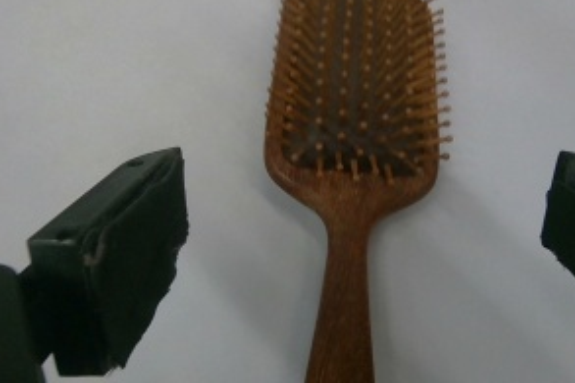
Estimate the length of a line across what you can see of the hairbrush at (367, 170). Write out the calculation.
Physical span ≈ 7.5 cm
Edges: (267, 170), (436, 170)
Span in the image = 436 - 267 = 169 px
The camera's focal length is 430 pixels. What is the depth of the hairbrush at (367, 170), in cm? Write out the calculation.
Depth = focal length × physical span / span in the image = 430 × 7.5 / 169 = 19.1 cm
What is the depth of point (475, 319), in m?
0.18
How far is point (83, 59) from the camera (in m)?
0.22
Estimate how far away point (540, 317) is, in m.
0.19
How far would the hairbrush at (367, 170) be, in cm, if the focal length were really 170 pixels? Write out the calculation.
Depth = focal length × physical span / span in the image = 170 × 7.5 / 169 = 7.5 cm
